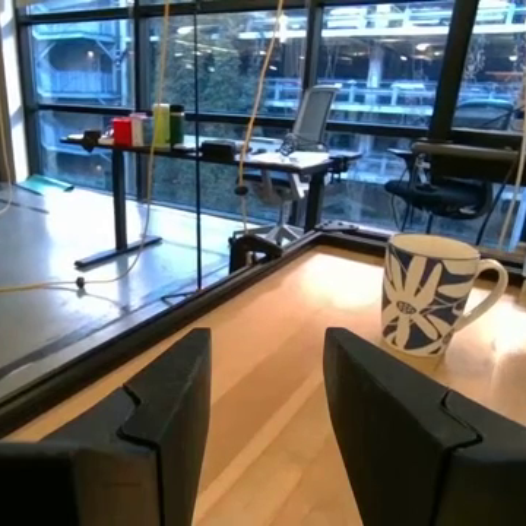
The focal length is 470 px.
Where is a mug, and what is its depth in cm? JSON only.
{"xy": [433, 268], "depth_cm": 43.6}
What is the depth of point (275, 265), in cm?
69.5
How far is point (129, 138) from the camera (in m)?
2.436
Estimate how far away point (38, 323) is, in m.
2.242
